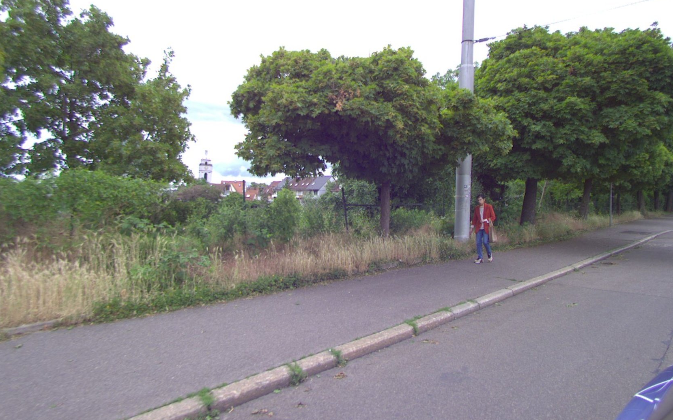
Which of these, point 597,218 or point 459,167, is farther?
point 597,218

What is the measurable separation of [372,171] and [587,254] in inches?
265

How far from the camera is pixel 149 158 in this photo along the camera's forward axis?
11028mm

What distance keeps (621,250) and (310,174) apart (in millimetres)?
10815

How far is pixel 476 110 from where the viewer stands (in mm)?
8254

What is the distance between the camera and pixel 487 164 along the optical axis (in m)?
12.9

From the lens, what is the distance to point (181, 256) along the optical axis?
209 inches

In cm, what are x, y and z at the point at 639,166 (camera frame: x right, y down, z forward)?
(1334, -186, 1812)

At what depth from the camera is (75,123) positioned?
14.0 m

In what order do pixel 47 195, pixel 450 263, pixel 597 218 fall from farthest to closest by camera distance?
pixel 597 218 → pixel 450 263 → pixel 47 195

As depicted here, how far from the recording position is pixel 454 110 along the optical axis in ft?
27.4

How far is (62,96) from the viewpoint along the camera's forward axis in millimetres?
12340

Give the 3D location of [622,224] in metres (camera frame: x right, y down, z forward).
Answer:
(14.87, 0.73, 21.45)

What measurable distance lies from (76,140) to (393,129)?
1098cm

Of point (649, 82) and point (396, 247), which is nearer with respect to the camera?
point (396, 247)

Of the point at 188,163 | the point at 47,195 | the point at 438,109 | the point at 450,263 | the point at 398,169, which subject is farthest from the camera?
the point at 188,163

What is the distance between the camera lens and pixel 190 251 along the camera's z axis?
5466 millimetres

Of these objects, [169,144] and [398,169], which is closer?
[398,169]

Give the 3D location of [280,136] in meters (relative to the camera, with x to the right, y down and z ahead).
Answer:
(-0.94, -1.18, 6.66)

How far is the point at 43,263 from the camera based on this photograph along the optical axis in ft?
15.9

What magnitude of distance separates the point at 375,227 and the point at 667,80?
28.0 ft

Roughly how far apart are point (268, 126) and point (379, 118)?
1965 millimetres

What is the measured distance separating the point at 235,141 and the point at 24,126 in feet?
34.8
